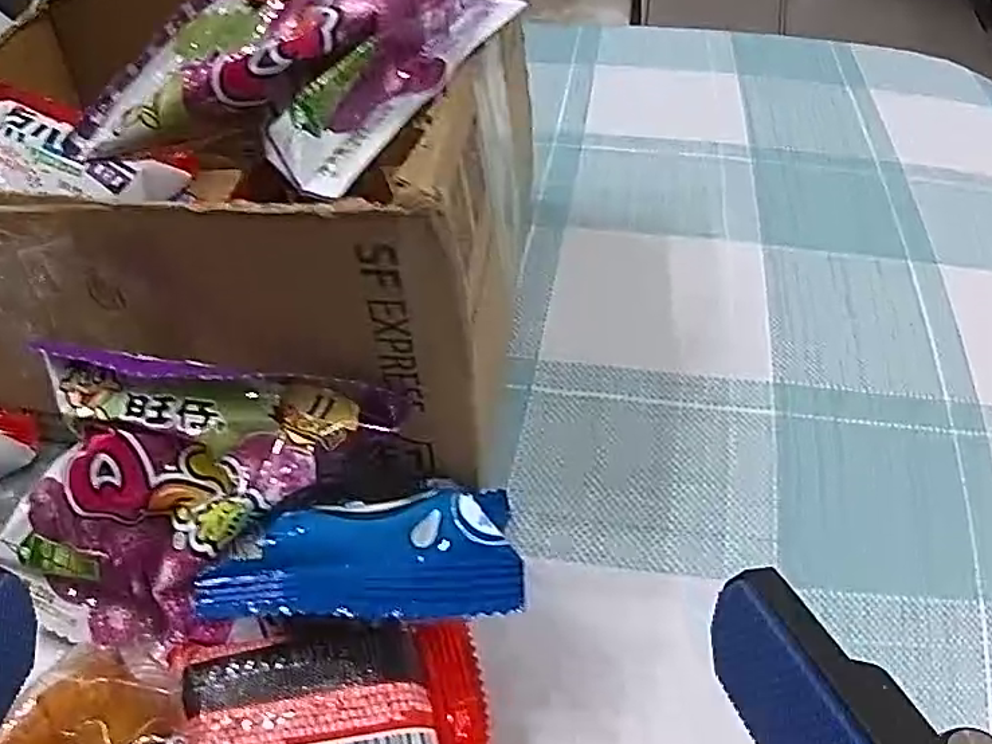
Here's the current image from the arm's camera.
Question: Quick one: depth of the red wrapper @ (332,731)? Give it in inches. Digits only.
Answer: 6

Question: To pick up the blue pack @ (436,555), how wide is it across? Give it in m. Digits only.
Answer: 0.02

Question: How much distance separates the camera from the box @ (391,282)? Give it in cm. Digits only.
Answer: 17

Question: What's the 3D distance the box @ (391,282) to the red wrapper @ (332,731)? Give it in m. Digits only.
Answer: 0.09

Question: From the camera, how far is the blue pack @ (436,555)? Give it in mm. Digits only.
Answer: 154

